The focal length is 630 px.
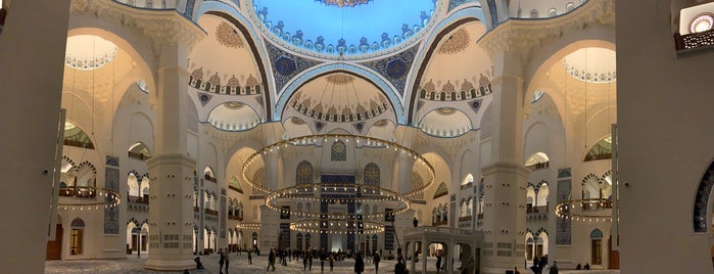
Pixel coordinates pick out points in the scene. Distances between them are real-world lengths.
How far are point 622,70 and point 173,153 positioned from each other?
45.4 feet

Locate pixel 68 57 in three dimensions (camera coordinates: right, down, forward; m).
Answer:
(-11.82, -3.25, 25.73)

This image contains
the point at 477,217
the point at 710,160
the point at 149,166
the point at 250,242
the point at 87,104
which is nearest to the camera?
the point at 710,160

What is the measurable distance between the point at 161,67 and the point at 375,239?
84.0 ft

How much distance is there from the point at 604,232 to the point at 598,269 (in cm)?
153

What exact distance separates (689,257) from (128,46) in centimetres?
1674

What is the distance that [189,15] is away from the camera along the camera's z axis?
2073 cm

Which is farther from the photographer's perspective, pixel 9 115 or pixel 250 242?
pixel 250 242

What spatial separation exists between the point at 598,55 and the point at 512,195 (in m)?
9.26

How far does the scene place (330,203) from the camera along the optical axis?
42219 mm

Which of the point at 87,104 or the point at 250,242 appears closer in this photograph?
the point at 87,104

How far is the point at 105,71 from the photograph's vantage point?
25781mm

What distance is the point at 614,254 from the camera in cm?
2581

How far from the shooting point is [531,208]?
29.0 m

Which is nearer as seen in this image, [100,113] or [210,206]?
[100,113]

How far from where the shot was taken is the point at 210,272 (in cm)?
2012

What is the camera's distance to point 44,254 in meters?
8.98

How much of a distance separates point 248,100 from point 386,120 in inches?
386

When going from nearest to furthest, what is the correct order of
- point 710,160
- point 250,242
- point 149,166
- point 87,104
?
point 710,160, point 149,166, point 87,104, point 250,242

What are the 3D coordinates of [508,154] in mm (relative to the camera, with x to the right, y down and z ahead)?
(4804, 568, 19922)

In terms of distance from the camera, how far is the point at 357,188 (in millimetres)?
40938

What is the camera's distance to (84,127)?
86.4 ft

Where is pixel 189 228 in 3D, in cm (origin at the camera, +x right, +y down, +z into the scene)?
(-531, 290, 1988)
